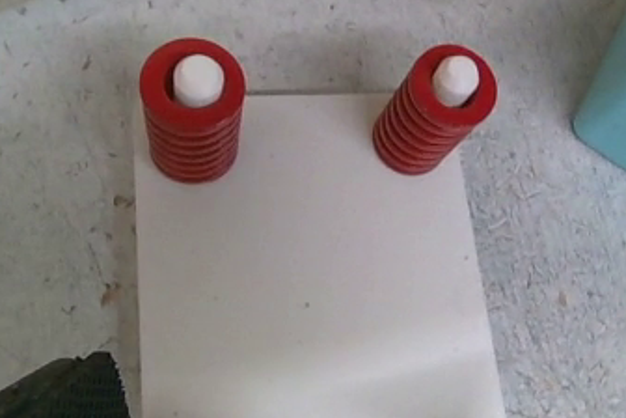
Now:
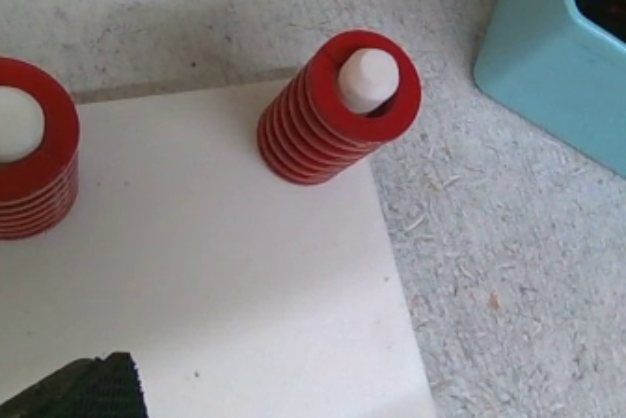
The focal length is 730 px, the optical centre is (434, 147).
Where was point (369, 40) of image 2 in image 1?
[459, 51]
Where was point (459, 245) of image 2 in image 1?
[535, 247]
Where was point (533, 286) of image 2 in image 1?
[600, 292]
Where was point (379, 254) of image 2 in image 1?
[462, 238]
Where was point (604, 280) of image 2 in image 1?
out of view
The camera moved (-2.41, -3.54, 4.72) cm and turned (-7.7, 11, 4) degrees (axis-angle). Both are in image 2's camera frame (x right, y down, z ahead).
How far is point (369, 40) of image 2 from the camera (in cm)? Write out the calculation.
Match in image 1: (459, 51)
Lens distortion: small
With the camera's turn undone = (459, 51) rotated by (7.7, -11, -4) degrees = (306, -50)
Shift in y = -50 - 40 = -90 px
Pixels from centre = -50 - 147 = -197 px
Depth = (focal length * move down - pixels from centre * move ahead) / shift = (730 * (-3.54) - (-197) * 4.72) / (-90) = (-2584.2 - (-929.84)) / (-90) = -1654.36 / (-90) = 18.4 cm
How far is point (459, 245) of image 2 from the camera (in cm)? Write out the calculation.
Match in image 1: (535, 247)
Lens distortion: small
With the camera's turn undone = (535, 247) rotated by (7.7, -11, -4) degrees = (397, 145)
Shift in y = 145 - 245 = -100 px
Pixels from centre = 145 - 147 = -2 px
Depth = (focal length * move down - pixels from centre * move ahead) / shift = (730 * (-3.54) - (-2) * 4.72) / (-100) = (-2584.2 - (-9.44)) / (-100) = -2574.76 / (-100) = 25.7 cm
